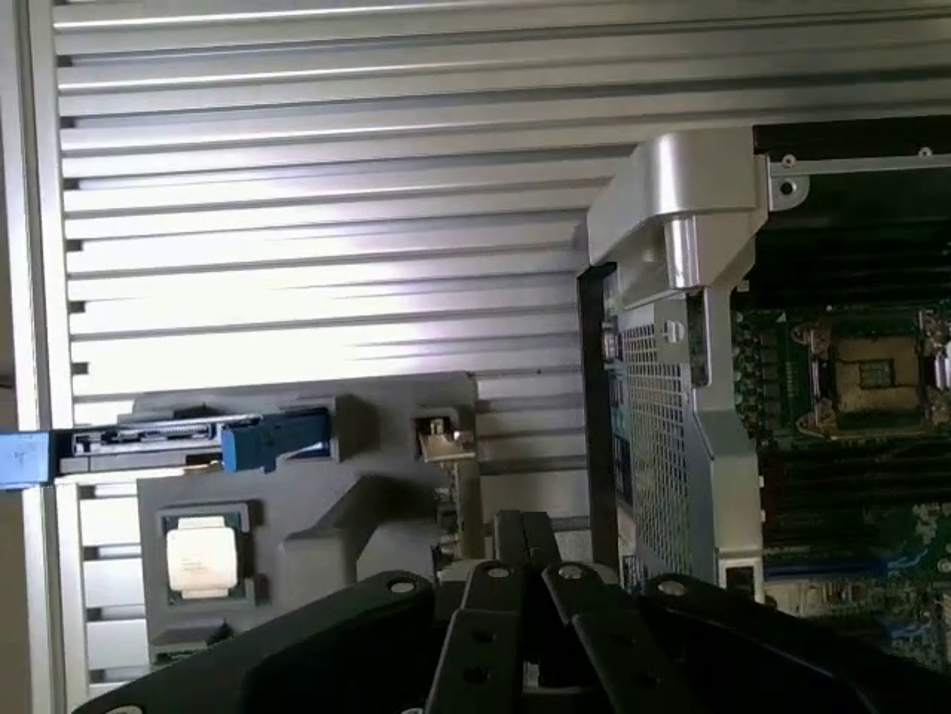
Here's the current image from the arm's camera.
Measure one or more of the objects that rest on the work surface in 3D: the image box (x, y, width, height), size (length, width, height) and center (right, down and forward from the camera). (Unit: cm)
1. silver computer case: [587, 129, 183, 470], [18.3, 4.5, 16.9], [9.3, 1.2, 29.2] cm

